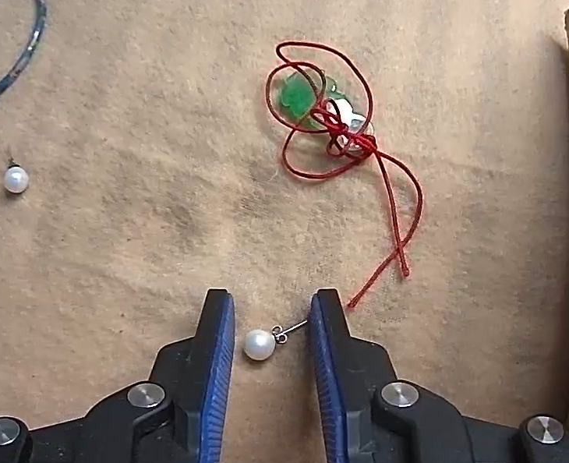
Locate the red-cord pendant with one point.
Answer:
(322, 111)

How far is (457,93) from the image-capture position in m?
0.140

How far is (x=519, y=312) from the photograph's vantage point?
125 millimetres

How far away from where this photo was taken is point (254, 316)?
131mm

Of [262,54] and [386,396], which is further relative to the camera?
[262,54]

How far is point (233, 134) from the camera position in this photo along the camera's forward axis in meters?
0.143

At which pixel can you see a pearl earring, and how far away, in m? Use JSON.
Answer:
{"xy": [256, 345], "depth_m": 0.126}

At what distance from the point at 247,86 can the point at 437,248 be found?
0.076 metres

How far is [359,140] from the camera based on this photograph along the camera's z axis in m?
0.131

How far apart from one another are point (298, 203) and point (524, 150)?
0.238ft

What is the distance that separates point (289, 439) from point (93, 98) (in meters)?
0.124

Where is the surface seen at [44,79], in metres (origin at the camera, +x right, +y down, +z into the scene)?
(-0.088, -0.054, 0.154)

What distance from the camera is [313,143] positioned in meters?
0.140

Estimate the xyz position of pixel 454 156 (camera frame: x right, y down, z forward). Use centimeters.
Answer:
(5.1, -2.2, 13.6)

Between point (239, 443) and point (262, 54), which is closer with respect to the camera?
point (239, 443)

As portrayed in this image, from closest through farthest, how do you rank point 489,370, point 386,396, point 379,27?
point 386,396
point 489,370
point 379,27

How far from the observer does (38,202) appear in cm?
14.4

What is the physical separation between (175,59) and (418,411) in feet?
0.424

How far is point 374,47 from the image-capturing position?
0.145m
